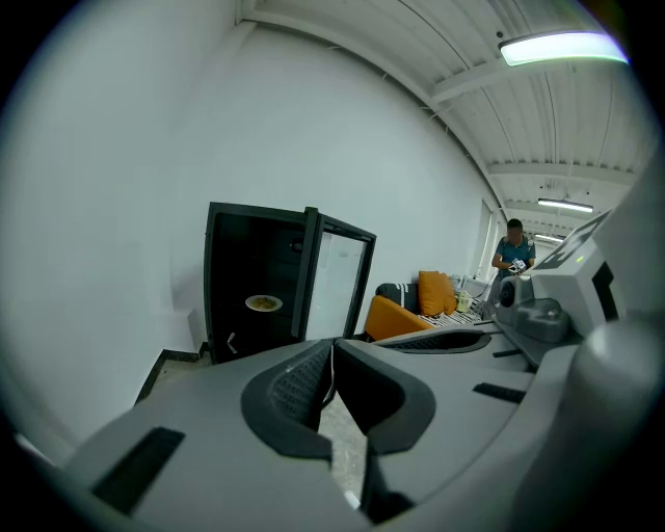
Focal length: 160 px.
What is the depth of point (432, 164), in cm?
147.3
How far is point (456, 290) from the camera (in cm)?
191.5
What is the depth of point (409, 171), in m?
1.33
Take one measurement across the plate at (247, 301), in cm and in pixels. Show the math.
True size ~ 15.6 cm
Edge pixels: (245, 303), (282, 303)
Apparent size = 282 - 245 = 37 px
